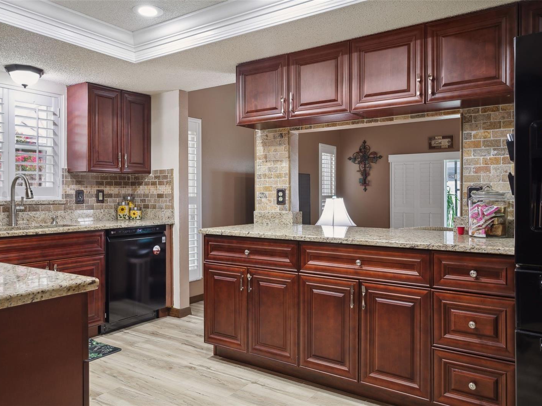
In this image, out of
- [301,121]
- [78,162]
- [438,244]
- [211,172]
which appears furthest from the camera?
[211,172]

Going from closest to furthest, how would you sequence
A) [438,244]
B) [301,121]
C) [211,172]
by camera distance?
[438,244] → [301,121] → [211,172]

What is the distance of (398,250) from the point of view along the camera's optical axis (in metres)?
2.28

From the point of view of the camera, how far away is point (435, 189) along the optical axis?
6.81 m

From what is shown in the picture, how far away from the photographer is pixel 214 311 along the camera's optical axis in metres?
3.01

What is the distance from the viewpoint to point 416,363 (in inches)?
87.8

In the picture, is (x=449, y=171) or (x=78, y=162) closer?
(x=78, y=162)

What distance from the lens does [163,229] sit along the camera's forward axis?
408 cm

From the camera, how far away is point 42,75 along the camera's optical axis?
3595 mm

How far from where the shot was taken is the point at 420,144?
701 cm

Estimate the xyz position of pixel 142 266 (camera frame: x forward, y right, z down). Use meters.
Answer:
(3.89, -1.19, 0.59)

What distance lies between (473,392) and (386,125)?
18.9 feet

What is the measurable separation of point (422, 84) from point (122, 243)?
9.03 feet

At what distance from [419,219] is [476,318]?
5.15m

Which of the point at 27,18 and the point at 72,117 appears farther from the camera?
the point at 72,117

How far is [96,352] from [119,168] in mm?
1744

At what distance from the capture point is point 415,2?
2242mm

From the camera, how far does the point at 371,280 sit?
2.37 m

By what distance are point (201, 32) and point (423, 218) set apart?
5270 millimetres

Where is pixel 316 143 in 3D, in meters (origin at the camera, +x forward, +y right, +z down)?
(7.24, 0.77, -1.03)

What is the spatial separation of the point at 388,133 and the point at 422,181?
40.9 inches

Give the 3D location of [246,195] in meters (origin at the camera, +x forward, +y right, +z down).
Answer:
(5.66, -0.33, -0.10)

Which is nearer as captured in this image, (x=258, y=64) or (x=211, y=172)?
(x=258, y=64)
